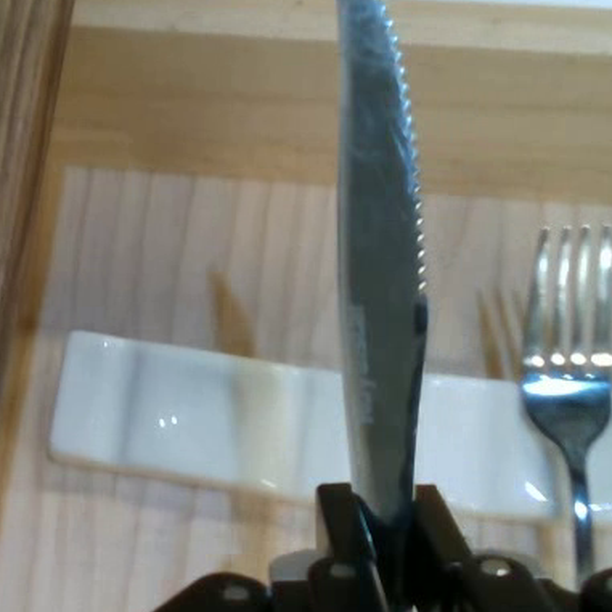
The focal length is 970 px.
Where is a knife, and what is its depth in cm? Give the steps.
Location: (378, 182)
Edges: (341, 300), (425, 297)
Apparent size = √((425 − 341)² + (300 − 297)²) = 84 px
Actual size ≈ 1.4 cm
Depth = focal length × actual size / apparent size = 970 × 1.4 / 84 = 16.2 cm
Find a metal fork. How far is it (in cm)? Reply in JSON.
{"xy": [567, 346], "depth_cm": 30.4}
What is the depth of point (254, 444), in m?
0.321
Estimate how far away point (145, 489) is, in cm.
33.8
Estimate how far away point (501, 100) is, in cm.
29.6
